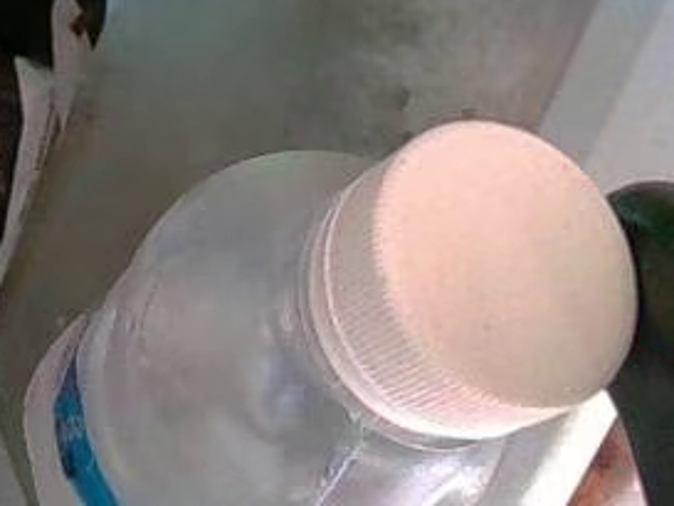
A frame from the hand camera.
[INFO] grip width for the white cap @ (x=470, y=265): 1.1 in
[INFO] the white cap @ (x=470, y=265) observed depth: 3.6 in
